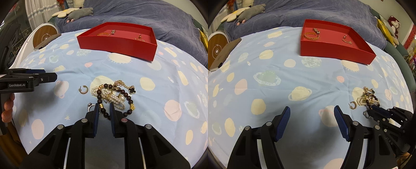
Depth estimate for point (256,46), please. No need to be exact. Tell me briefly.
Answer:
The camera is 21 cm from point (256,46).
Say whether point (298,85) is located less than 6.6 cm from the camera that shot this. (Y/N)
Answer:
N
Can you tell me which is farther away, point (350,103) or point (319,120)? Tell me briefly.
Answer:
Probably point (350,103).
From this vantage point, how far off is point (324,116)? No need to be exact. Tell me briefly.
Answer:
14 cm from the camera.
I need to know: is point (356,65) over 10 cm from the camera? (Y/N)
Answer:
Y
